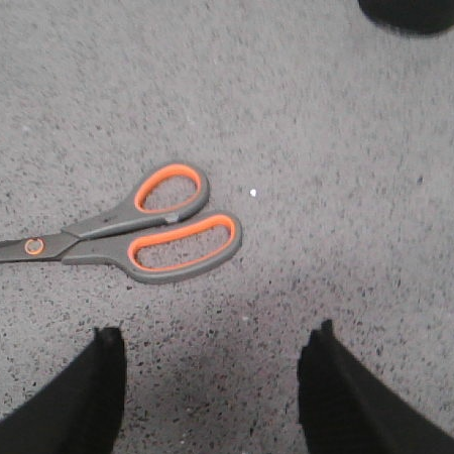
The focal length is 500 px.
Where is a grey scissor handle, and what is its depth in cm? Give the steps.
Pixel: (128, 217)
Opposite edges: (81, 238), (205, 176)
Apparent span = √((205 - 81)² + (238 - 176)²) = 139 px
True span ≈ 8.4 cm
Depth = focal length · true span / apparent span = 500 · 8.4 / 139 = 30.2 cm
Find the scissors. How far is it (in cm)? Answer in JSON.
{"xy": [110, 237], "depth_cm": 29.5}
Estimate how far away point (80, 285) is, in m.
0.291
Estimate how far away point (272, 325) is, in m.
0.280
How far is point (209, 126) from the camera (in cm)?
34.1
